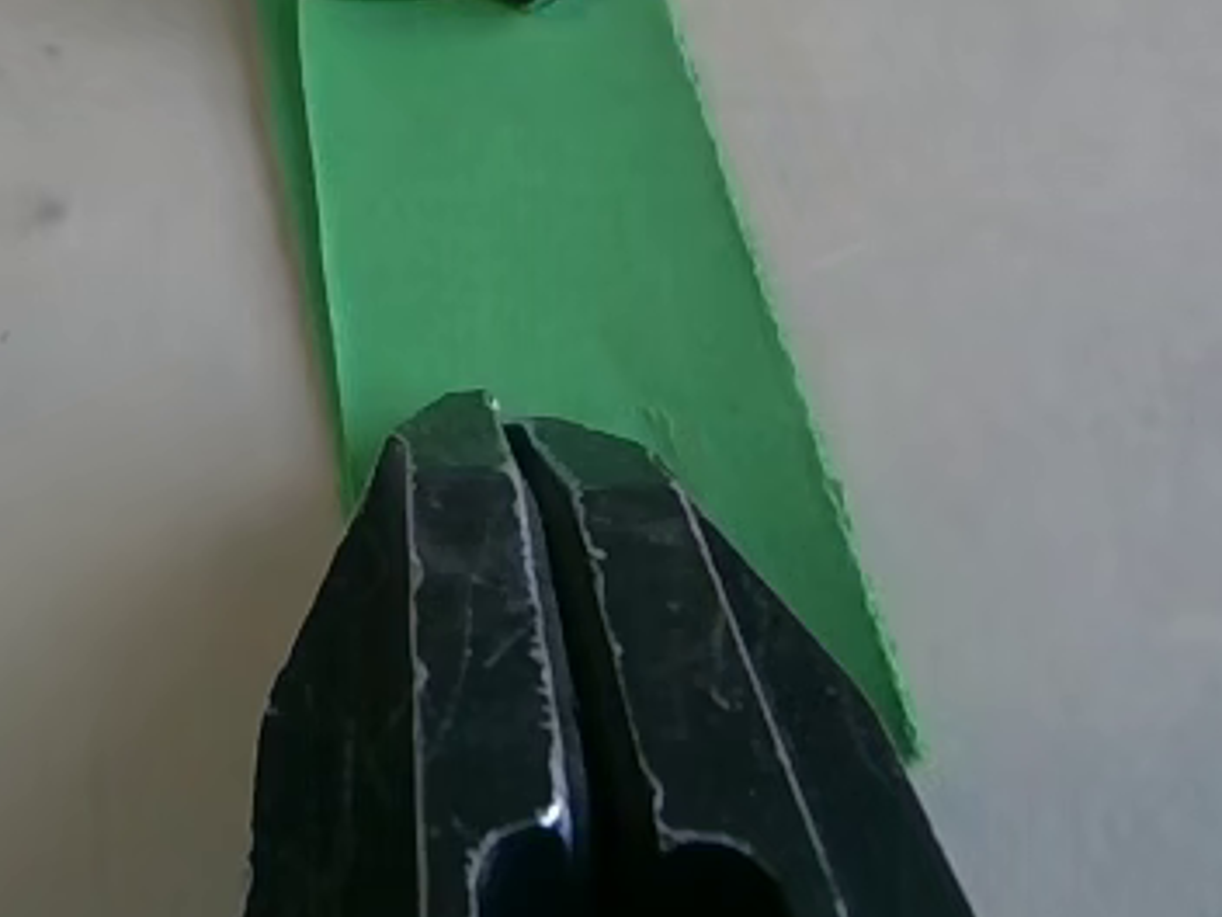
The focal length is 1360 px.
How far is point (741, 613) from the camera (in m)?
0.072
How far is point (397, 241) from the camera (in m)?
0.114
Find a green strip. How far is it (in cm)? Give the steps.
Position in the image: (505, 175)
Edge pixels: (324, 358), (740, 223)
Apparent size = sqrt((740 - 324)^2 + (358 - 223)^2) = 437 px
Real size ≈ 3.6 cm
Depth = focal length * real size / apparent size = 1360 * 3.6 / 437 = 11.2 cm
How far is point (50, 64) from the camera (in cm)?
12.5
